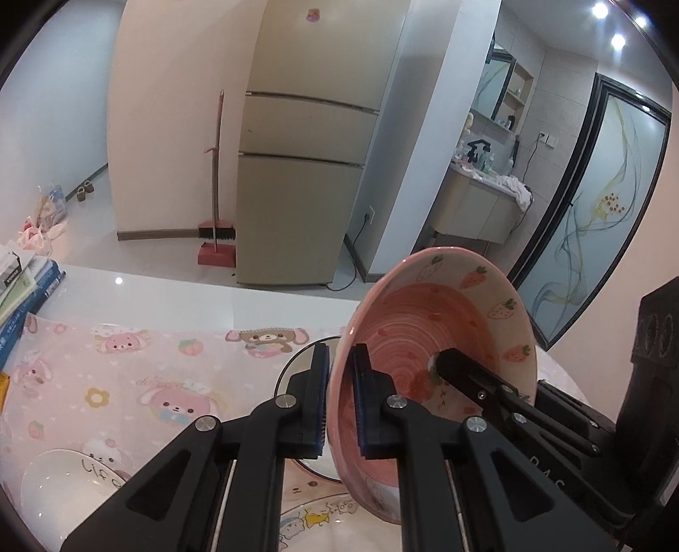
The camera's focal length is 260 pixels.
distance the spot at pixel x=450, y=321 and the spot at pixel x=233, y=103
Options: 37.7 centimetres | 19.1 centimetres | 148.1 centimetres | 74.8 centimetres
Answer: 148.1 centimetres
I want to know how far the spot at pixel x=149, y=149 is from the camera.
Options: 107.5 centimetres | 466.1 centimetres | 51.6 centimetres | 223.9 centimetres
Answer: 107.5 centimetres
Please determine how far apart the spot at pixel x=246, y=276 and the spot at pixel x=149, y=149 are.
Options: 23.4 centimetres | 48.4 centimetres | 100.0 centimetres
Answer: 100.0 centimetres
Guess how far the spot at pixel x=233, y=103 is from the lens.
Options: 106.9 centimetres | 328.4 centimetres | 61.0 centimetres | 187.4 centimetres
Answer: 106.9 centimetres
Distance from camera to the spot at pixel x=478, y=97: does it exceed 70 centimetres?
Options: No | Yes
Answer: Yes
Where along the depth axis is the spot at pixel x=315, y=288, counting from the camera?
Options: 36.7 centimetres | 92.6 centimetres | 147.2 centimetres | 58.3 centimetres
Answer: 147.2 centimetres
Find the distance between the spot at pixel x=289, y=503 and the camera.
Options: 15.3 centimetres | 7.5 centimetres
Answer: 15.3 centimetres
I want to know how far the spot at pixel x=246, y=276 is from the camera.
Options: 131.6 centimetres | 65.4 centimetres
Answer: 131.6 centimetres
